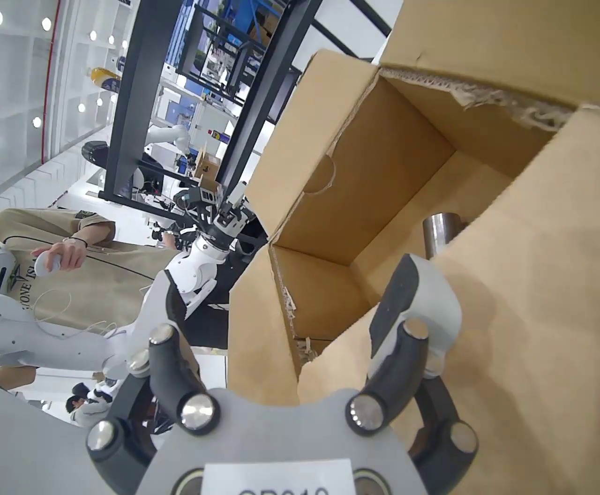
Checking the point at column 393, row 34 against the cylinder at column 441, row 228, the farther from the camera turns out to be the cylinder at column 441, row 228.
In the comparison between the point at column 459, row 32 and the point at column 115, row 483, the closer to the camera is the point at column 115, row 483.
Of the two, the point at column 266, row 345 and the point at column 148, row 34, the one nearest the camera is the point at column 266, row 345.
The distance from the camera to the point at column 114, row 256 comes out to 67.3cm.
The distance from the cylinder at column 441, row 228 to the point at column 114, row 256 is 81.1cm.
